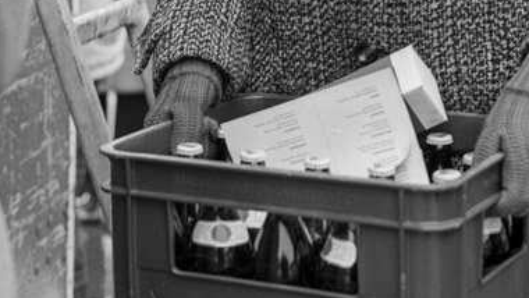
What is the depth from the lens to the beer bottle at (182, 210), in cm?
231.6
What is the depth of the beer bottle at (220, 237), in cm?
232.2
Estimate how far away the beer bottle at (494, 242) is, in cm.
243.4
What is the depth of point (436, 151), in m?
2.533
